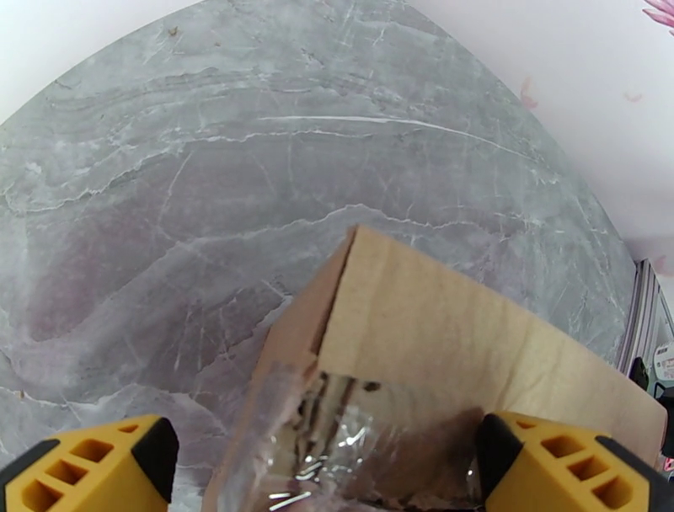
| extra camera distance the point at (429, 66) compared to the point at (98, 429) | 29.9 centimetres. |
| depth reading for the point at (520, 57) | 42.3 centimetres. |
| the point at (301, 64) depth estimate | 31.2 centimetres. |
| camera-to-point at (409, 220) distance | 28.9 centimetres. |
| the point at (603, 223)–the point at (301, 64) distance | 46.8 centimetres. |
| depth at the point at (499, 18) | 39.7 centimetres. |
